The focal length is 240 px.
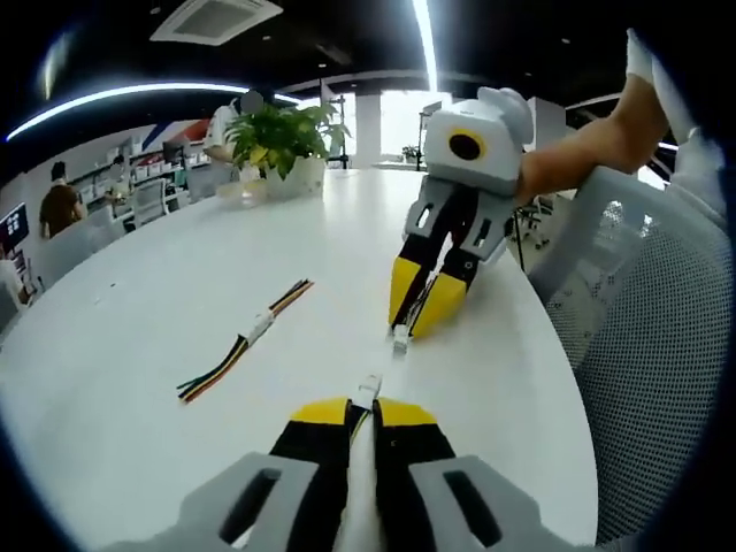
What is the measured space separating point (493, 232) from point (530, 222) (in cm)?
363.0

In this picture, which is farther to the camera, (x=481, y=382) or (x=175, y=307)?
(x=175, y=307)

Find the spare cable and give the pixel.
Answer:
(244, 340)

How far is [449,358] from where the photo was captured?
151 millimetres

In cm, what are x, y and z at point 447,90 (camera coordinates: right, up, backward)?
(185.9, 436.2, -381.5)

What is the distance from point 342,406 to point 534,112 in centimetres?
543.4

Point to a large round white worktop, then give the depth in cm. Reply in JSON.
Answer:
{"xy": [207, 299], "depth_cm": 21.3}

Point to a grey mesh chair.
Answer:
(656,311)

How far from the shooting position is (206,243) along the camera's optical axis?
1.207ft

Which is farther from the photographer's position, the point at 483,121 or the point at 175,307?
the point at 175,307

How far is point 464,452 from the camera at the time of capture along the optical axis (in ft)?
0.306

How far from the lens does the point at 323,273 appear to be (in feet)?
0.842

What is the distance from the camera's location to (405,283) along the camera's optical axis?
168 millimetres

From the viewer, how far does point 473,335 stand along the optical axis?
0.169 metres

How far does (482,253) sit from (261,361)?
0.170 metres

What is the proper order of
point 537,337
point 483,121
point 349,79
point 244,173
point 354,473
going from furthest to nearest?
point 349,79 → point 244,173 → point 537,337 → point 483,121 → point 354,473

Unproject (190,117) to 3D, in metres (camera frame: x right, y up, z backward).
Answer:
(-4.155, 4.040, -3.567)

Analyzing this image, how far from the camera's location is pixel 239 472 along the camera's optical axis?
4.4cm

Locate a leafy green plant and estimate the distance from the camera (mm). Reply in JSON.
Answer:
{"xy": [276, 133], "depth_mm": 544}

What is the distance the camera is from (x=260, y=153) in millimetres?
530

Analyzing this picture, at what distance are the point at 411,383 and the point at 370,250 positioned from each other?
0.203 metres
